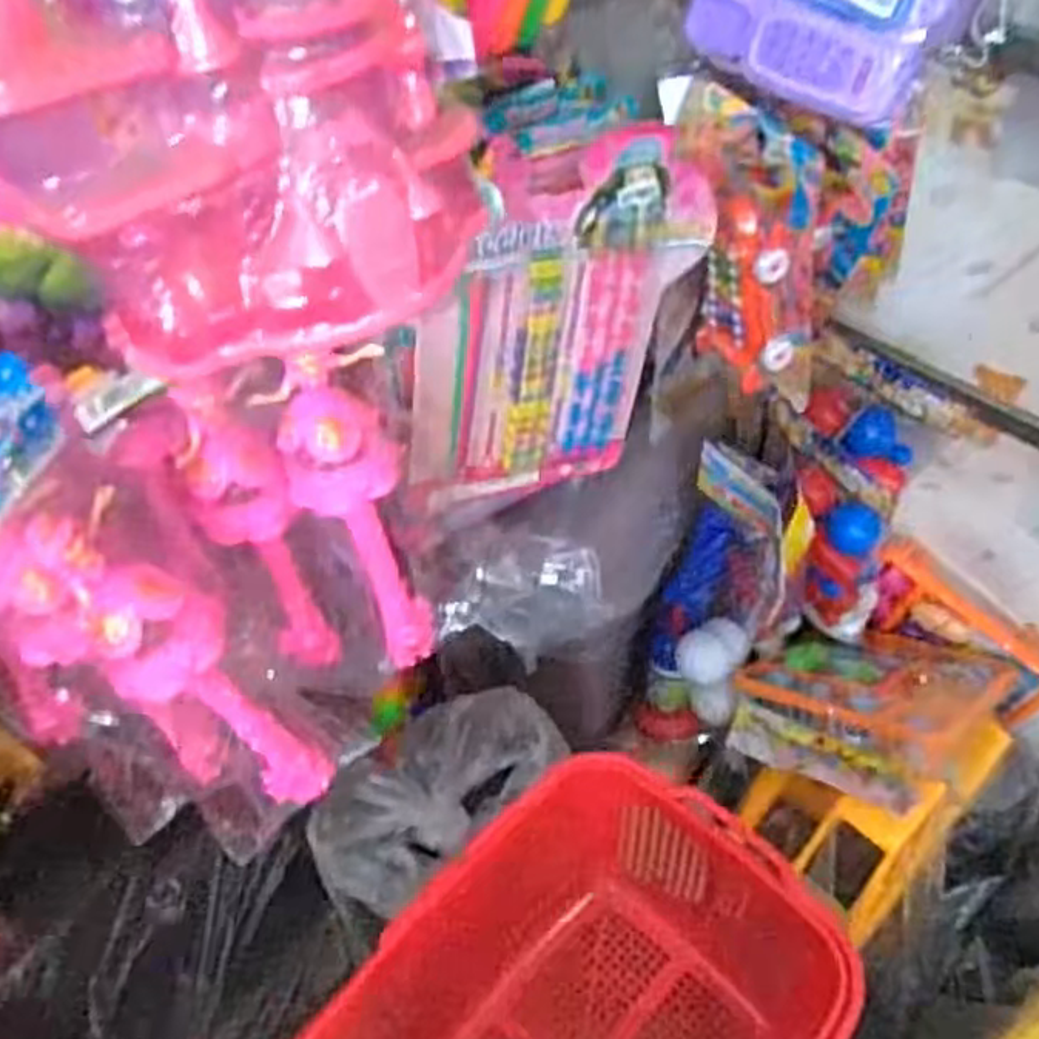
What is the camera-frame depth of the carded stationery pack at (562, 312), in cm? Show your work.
Opposite edges: (631, 123), (473, 498)
Real size across the line of sight ≈ 34.1 cm
Size in pixels = sqrt((631 - 473)^2 + (498 - 123)^2) = 407 px
Focal length ≈ 990 px
Distance from the camera = focal length * real size / size in pixels = 990 * 34.1 / 407 = 82.9 cm
